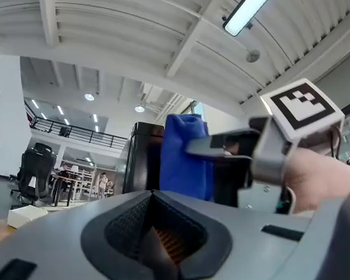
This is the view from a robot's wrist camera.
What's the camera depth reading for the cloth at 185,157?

~19 cm.

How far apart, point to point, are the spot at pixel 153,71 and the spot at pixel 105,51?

~86 cm.

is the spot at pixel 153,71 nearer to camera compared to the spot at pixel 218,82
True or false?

True.

